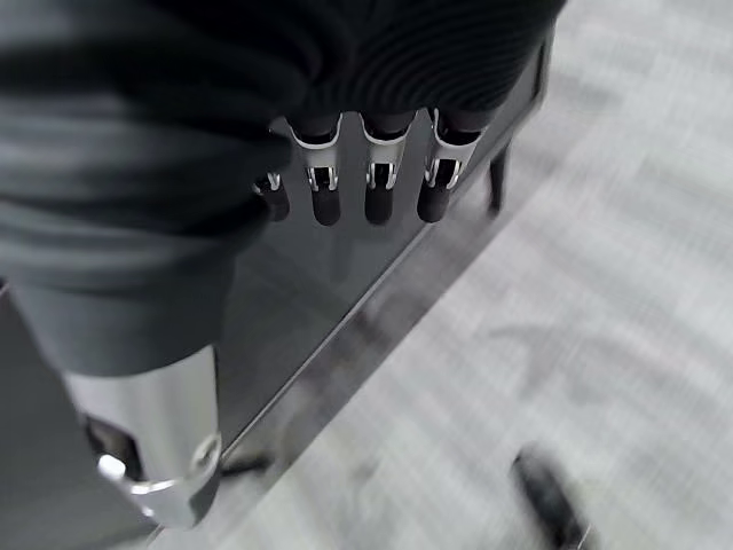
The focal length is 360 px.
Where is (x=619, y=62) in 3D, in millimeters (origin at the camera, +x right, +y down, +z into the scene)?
(557, -474, 739)

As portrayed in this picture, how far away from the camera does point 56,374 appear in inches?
9.00

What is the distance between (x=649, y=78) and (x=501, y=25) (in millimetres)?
935

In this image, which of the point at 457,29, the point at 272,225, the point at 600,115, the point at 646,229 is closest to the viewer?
the point at 457,29

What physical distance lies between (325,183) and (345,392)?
0.603 meters

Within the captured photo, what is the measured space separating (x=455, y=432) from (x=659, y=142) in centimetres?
64.1

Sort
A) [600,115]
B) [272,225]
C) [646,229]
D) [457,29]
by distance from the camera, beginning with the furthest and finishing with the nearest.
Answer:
[600,115] → [646,229] → [272,225] → [457,29]

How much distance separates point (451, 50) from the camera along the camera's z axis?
0.068 m

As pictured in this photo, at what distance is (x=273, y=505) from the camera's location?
2.250 feet

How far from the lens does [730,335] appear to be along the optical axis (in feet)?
1.705

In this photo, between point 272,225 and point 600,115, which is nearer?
point 272,225

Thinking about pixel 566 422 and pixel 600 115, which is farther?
pixel 600 115

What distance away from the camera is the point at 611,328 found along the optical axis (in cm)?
58.0

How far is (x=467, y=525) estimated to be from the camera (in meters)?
0.559

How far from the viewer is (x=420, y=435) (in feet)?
2.066

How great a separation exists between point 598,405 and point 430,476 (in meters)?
0.283

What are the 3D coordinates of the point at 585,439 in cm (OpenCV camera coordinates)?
(35.5, 21.9, 54.1)

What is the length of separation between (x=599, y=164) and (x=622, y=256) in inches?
7.57

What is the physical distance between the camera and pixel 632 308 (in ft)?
1.898

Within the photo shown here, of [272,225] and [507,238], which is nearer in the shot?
[272,225]

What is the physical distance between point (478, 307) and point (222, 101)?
677mm

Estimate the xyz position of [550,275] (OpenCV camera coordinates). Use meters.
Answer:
(0.358, -0.030, 0.643)

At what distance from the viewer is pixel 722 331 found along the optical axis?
0.525m
